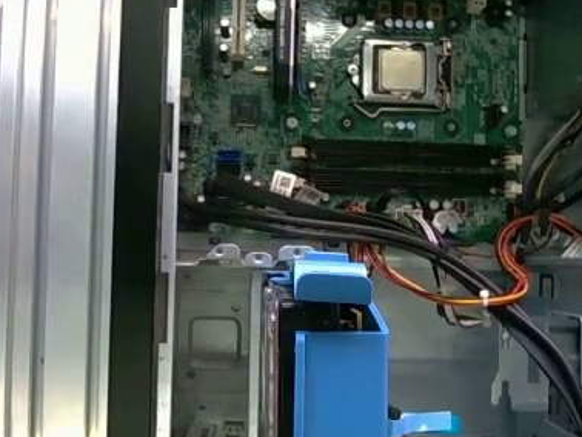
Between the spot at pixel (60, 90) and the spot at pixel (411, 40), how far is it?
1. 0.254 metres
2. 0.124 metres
1. 0.254 metres
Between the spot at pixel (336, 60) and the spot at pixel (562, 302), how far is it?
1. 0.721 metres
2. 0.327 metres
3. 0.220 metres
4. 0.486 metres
3. 0.220 metres
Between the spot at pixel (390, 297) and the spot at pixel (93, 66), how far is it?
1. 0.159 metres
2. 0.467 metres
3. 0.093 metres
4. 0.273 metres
4. 0.273 metres
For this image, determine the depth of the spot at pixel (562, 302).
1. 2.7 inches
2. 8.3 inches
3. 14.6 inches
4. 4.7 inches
3. 14.6 inches
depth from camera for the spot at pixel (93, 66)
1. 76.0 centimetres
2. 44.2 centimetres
2. 44.2 centimetres
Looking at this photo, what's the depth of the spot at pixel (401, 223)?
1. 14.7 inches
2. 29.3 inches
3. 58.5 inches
1. 14.7 inches
